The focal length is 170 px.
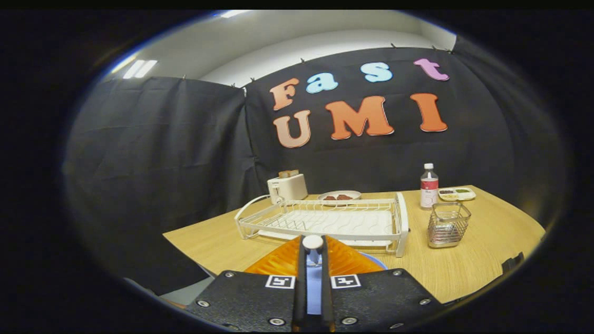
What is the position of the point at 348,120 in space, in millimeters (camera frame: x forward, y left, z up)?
(861, -267, 285)

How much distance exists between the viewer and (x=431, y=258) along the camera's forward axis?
207mm

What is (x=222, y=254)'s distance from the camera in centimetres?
36.3

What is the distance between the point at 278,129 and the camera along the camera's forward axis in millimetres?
1124

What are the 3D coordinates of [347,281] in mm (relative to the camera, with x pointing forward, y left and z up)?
(63, -23, -63)

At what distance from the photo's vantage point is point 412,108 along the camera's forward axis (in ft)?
2.19

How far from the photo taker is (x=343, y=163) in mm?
895

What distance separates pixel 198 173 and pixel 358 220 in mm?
949

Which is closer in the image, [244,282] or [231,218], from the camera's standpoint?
[244,282]

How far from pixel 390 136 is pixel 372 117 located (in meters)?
0.15

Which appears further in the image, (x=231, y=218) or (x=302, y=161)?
(x=302, y=161)

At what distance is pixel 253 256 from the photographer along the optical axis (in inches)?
13.81

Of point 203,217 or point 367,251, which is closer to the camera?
point 367,251

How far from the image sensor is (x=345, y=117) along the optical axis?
34.17 inches

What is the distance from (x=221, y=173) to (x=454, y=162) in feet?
4.49

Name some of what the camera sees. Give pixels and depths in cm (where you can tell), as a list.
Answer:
- wooden worktop [472,261]
- plate [378,262]
- wire basket [448,224]
- spoon [312,242]
- white toaster [287,187]: 74.4 cm
- small dish [339,196]: 76.9 cm

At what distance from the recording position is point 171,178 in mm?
810

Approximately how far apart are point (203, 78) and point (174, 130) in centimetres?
173.2
